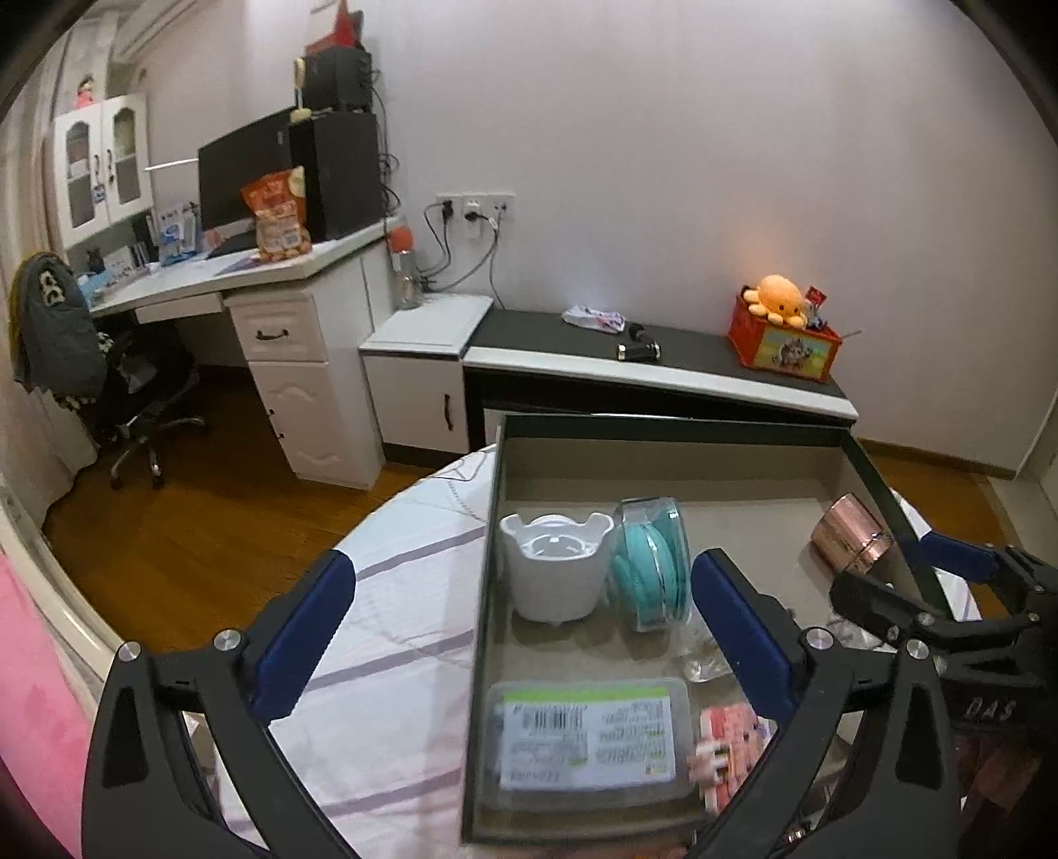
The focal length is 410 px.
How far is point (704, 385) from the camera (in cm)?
96.3
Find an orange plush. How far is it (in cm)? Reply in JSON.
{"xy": [777, 299], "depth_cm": 92.7}
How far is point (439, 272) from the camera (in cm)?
126.8
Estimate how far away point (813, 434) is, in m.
0.253
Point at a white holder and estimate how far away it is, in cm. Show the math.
Pixel: (556, 556)
Edges: (507, 569), (607, 568)
Size in pixels = √((607 - 507)² + (569 - 568)²) = 100 px
Real size ≈ 4.8 cm
Distance = focal length · real size / size in pixels = 410 · 4.8 / 100 = 19.7 cm
